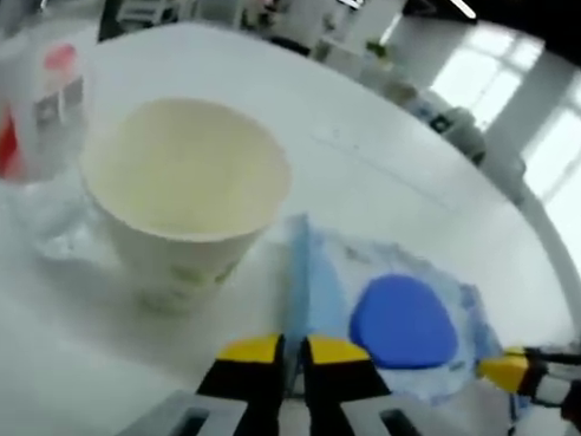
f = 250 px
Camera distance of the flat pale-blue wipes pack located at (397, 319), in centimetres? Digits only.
14.6
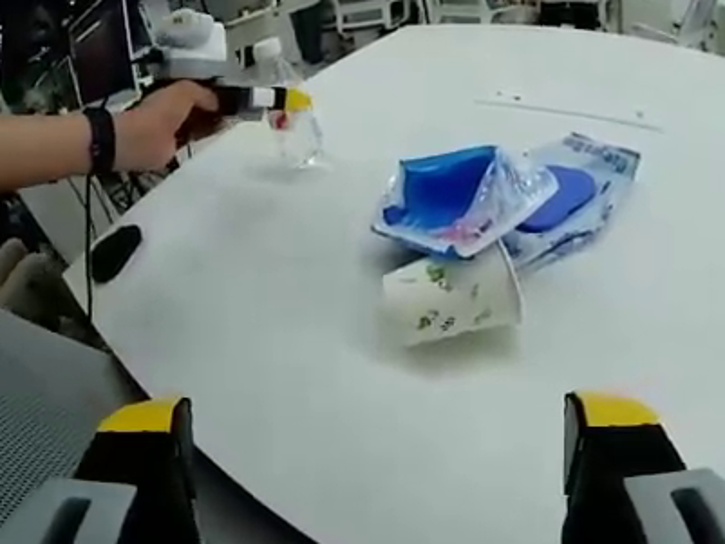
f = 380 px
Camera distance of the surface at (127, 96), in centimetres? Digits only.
58.0
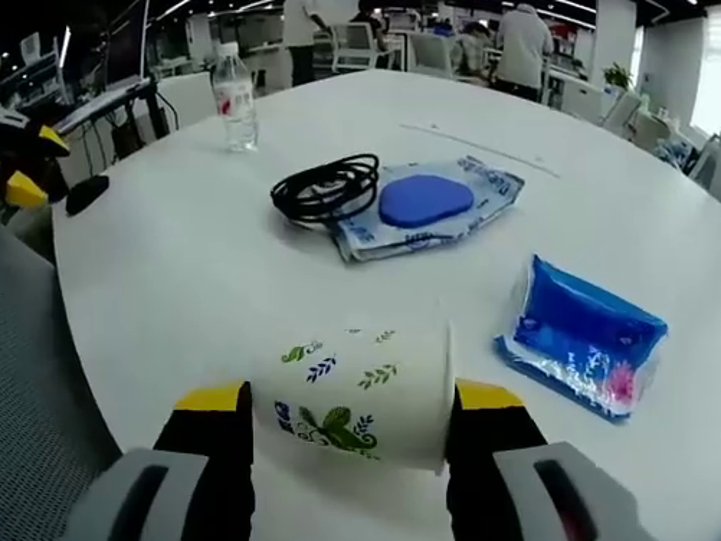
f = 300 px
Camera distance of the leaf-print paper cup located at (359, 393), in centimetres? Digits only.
9.7
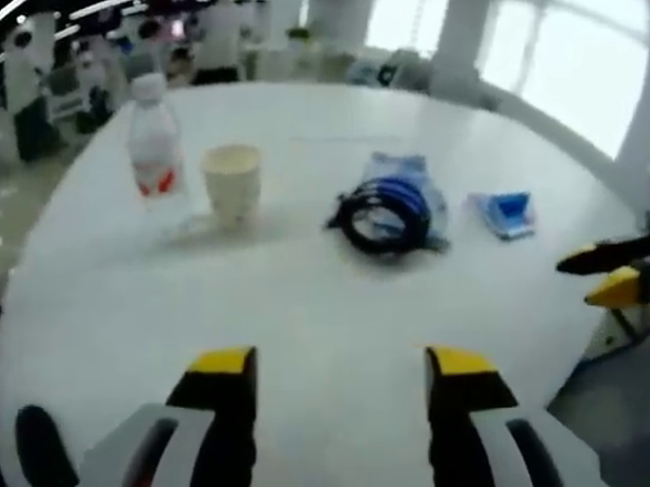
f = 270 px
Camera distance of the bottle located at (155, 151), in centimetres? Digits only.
20.1
